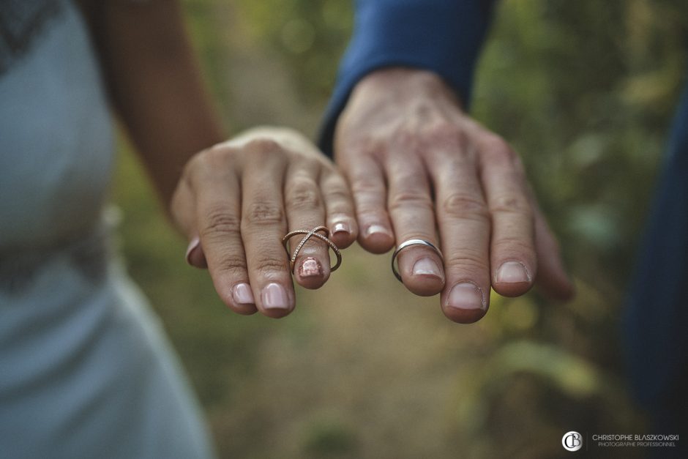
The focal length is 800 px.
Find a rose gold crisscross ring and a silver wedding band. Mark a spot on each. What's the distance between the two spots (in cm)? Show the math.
Rose gold crisscross ring: at (306, 239), depth ≈ 30.6 cm
Silver wedding band: at (409, 244), depth ≈ 31.0 cm
Offset across the image ≈ 4.0 cm
Depth offset = 31.0 - 30.6 = 0.4 cm
Total distance = sqrt(offset across the image^2 + depth offset^2) = sqrt(4.0^2 + 0.4^2) = 4.0 cm
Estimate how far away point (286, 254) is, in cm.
30.3
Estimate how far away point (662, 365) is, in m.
0.398
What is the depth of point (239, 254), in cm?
30.6
